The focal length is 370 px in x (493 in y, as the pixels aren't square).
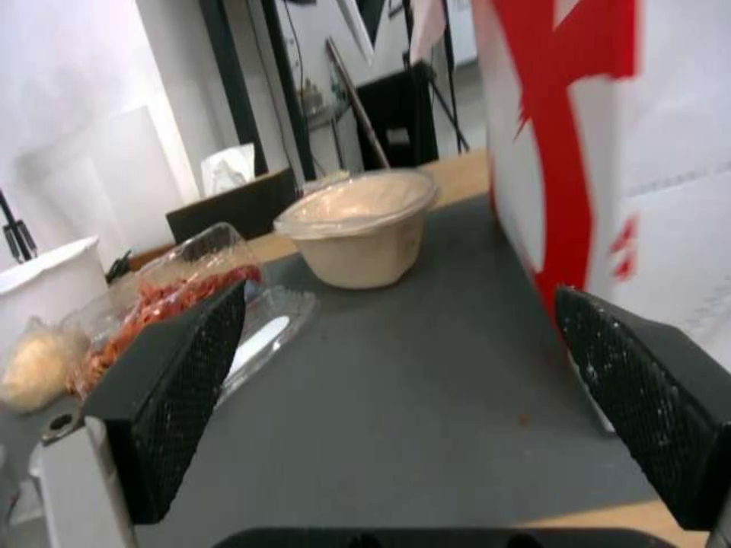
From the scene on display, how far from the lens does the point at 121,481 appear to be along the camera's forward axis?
0.243 feet

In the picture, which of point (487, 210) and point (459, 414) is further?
point (487, 210)

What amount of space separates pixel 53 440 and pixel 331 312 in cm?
33.0

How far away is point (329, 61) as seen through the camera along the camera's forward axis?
2559mm

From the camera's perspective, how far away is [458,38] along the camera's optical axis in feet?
7.32

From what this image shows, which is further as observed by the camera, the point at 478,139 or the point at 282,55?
the point at 478,139

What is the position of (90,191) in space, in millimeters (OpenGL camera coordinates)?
(-617, 139, -815)

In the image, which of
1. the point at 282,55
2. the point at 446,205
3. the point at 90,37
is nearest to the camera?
the point at 446,205

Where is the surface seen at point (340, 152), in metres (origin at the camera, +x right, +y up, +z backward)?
(-0.134, 0.479, -1.928)

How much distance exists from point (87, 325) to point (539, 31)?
0.53 m

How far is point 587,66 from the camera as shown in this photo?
155 mm

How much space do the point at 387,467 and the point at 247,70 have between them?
3.224 feet

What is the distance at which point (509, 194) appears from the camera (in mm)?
286

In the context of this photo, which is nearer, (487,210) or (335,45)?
(487,210)

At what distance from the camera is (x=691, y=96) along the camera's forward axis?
0.14 m

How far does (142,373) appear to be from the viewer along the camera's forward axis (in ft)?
0.27

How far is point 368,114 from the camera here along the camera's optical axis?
107.23 inches

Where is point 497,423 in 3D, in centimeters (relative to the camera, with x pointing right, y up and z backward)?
(7.9, -6.7, -22.0)

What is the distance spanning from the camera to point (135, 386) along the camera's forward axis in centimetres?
7.8

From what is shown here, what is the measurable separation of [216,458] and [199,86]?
78.2 cm

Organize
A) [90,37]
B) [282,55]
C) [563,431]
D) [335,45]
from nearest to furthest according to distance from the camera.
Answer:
[563,431], [90,37], [282,55], [335,45]

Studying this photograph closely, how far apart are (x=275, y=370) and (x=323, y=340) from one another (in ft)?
0.16

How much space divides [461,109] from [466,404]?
2.54 metres
